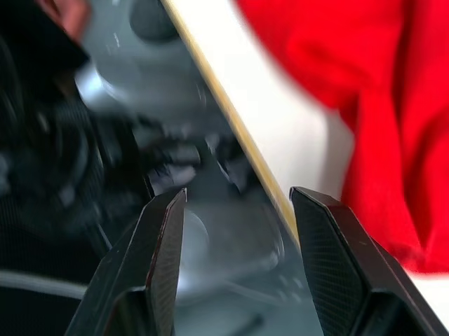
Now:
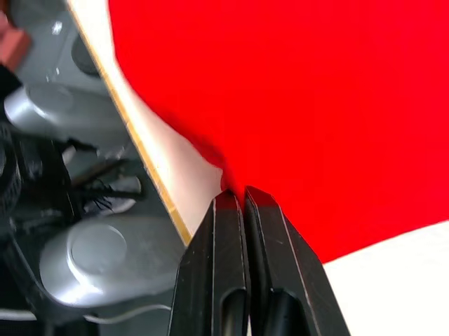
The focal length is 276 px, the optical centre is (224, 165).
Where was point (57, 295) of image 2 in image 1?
hidden
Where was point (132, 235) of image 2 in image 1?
[210, 222]
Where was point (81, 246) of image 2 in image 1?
hidden
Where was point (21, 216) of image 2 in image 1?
[103, 201]
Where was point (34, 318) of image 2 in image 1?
hidden
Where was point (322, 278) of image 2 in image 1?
on the gripper
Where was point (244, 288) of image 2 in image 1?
on the gripper
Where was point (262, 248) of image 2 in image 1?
on the gripper
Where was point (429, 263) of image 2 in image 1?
out of view
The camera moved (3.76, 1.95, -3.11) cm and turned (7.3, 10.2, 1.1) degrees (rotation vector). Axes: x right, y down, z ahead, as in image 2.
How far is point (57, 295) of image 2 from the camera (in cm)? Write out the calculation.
Same point in image 1: hidden, so can't triangulate
Depth by eye ≈ 25.9 cm
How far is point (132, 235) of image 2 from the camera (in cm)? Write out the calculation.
Same point in image 1: (210, 222)
Lens distortion: small
Without the rotation = (210, 222) rotated by (-7.3, -10.2, -1.1) degrees = (160, 263)
Parallax in x = 160 − 132 = 28 px
Pixels from centre = 160 − 224 = -64 px
Depth = (focal length × move right − pixels from centre × move ahead) ÷ parallax = (276 × 3.76 − (-64) × (-3.11)) ÷ 28 = (1037.76 − 199.04) ÷ 28 = 838.72 ÷ 28 = 30.0 cm
